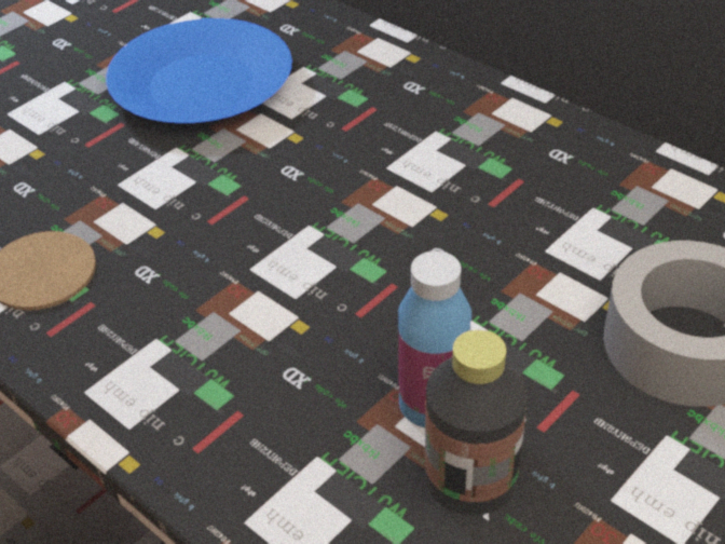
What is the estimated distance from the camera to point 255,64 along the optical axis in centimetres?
105.8

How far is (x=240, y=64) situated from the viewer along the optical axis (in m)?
1.065

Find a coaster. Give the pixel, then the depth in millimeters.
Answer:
(40, 270), 862 millimeters

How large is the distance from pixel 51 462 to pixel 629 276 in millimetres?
1278

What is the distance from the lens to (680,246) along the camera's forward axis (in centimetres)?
79.6

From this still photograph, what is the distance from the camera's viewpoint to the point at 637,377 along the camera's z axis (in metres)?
0.759

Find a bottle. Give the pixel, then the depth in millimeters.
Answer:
(428,327), 679 millimeters

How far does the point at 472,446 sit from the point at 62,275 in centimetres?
38.1

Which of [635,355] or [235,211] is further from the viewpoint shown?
[235,211]

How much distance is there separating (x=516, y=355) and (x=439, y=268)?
0.485 feet

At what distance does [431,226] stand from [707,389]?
259mm

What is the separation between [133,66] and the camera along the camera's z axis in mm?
1051

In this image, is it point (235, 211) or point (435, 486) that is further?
point (235, 211)

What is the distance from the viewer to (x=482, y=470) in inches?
25.99

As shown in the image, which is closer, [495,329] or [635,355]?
[635,355]

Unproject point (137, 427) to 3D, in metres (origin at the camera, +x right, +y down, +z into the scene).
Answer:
(-0.155, 0.107, 0.751)

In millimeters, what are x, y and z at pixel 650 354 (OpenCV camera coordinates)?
(192, 55, 737)

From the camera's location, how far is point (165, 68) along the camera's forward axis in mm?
1063

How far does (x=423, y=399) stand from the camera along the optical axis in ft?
2.374
